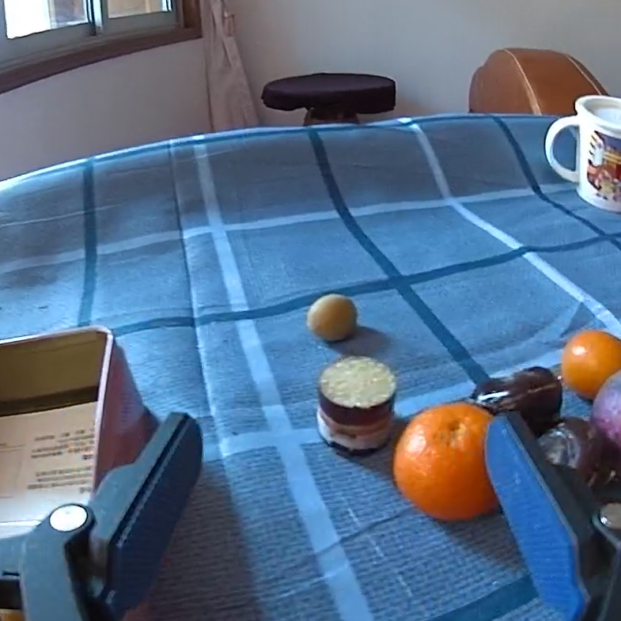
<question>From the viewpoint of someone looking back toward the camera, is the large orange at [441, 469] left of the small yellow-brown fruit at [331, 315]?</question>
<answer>yes</answer>
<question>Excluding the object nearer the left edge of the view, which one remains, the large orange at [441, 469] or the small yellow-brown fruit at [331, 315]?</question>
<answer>the large orange</answer>
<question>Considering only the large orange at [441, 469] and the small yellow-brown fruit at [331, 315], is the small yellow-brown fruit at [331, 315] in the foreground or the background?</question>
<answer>the background</answer>
